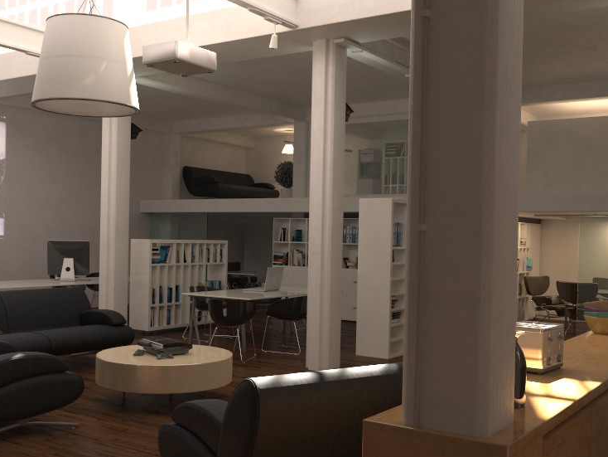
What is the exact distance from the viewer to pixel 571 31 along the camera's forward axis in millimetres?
11594

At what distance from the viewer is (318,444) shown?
15.6ft

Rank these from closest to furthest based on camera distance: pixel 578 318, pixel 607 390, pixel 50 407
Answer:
1. pixel 607 390
2. pixel 50 407
3. pixel 578 318

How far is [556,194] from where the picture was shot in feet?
47.8

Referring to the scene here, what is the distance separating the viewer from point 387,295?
12.3 meters

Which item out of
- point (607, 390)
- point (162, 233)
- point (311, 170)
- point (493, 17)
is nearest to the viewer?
point (493, 17)

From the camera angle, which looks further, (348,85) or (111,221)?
(348,85)

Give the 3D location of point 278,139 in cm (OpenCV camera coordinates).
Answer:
(-84, -293, 2440)

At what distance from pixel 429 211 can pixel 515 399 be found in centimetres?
114

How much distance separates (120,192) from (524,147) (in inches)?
442

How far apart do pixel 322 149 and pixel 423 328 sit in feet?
26.2

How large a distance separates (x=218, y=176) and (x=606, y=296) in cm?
1258

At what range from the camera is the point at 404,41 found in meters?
12.4

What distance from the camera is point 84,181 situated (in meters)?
19.5

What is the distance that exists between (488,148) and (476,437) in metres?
1.23

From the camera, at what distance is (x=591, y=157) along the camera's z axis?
15.6 metres

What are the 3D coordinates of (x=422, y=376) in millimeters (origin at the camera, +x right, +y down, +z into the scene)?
(528, 664, 3277)

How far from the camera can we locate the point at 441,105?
3.26m

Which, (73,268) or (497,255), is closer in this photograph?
(497,255)

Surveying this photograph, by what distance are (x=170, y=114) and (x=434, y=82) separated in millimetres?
17728

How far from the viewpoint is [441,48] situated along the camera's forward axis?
326 centimetres

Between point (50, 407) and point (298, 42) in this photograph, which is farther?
point (298, 42)

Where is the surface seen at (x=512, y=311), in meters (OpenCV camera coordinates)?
(0.96, 0.38, 3.37)
